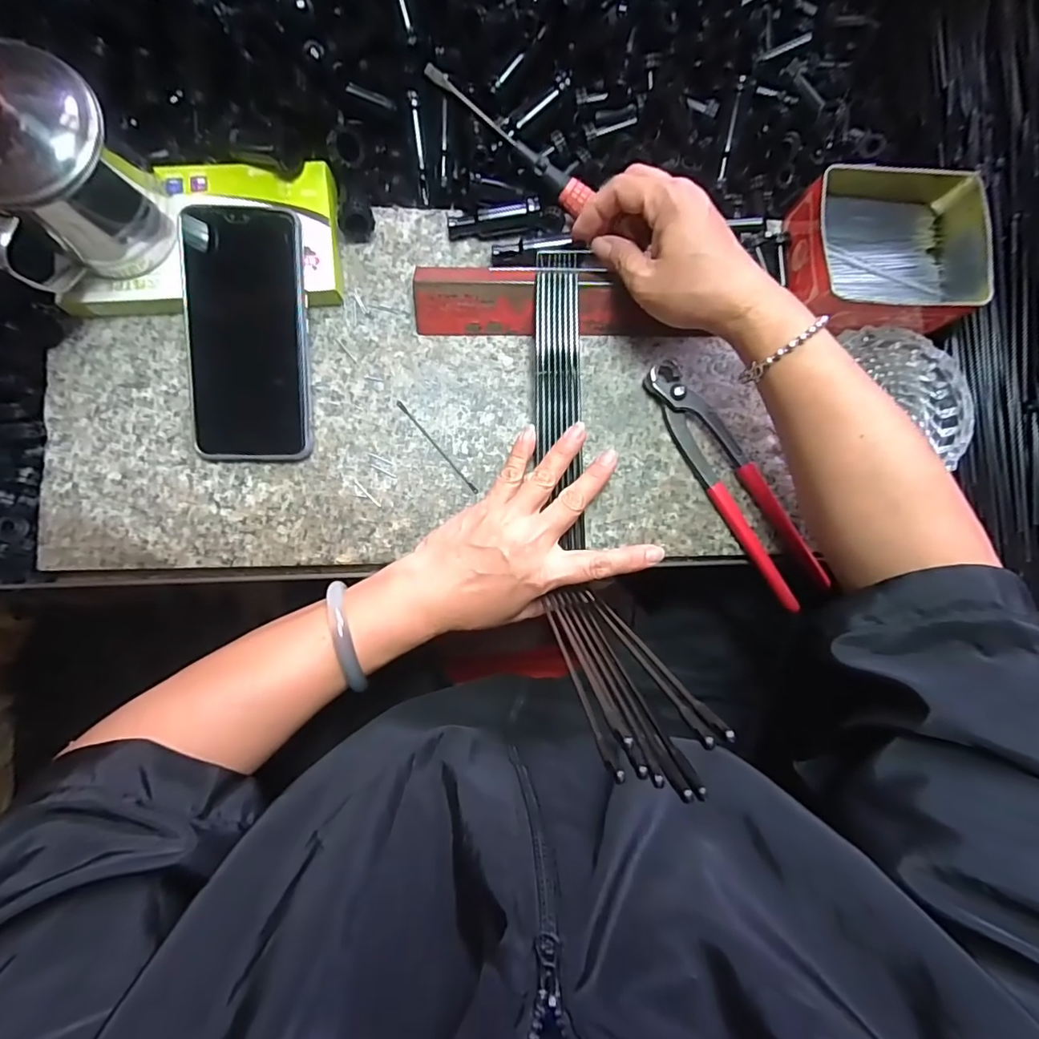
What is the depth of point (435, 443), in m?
0.352
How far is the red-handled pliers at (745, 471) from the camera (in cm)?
36.2
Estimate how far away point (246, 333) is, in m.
0.324
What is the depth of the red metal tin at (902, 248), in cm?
36.5
